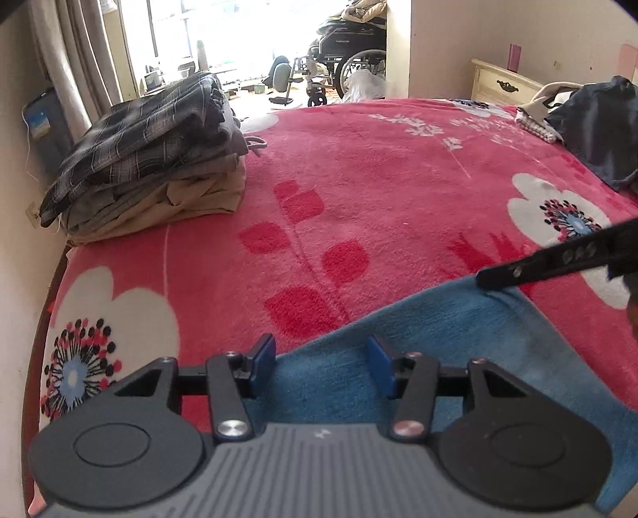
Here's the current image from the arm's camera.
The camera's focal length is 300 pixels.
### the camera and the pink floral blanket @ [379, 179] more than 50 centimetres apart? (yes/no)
No

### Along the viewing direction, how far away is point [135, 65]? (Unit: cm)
109.6 centimetres

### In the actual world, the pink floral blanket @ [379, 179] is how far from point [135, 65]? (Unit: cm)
167.3 centimetres

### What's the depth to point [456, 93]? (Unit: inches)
53.1 inches

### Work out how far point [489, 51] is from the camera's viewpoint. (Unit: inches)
44.2 inches

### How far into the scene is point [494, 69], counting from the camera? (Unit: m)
1.056 metres

